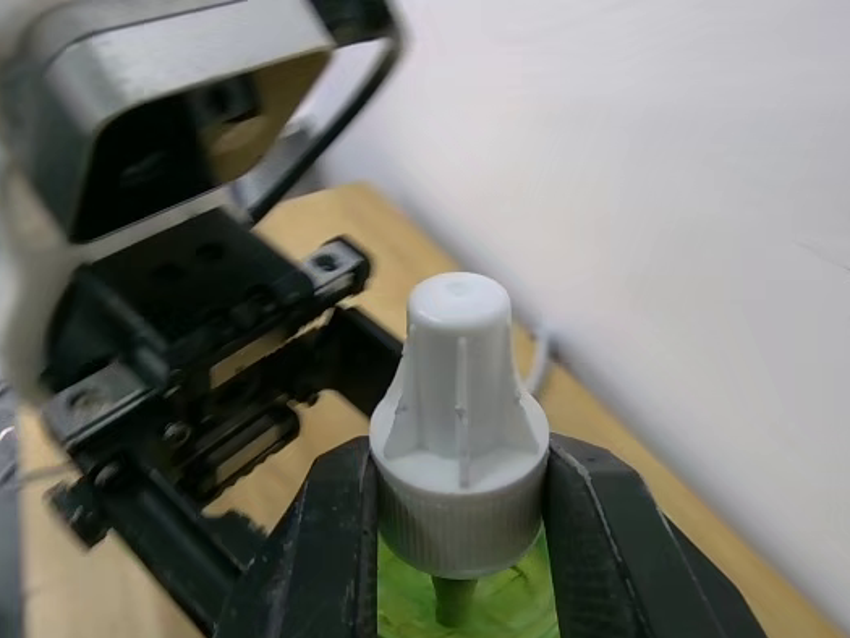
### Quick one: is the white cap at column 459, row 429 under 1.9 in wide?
Yes

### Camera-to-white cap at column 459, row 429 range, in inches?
Around 3.3 in

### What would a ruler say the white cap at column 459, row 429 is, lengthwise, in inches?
Around 1.7 in

